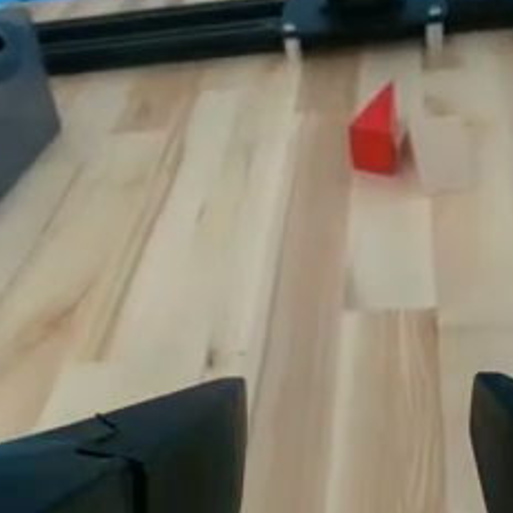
How wide is the wood block seen at (443,144), so I know how far to open the claw? Reply in plain English.
3.6 cm or so.

Camera distance of the wood block seen at (443,144)? Reply in plain English.
Somewhere near 43.1 cm.

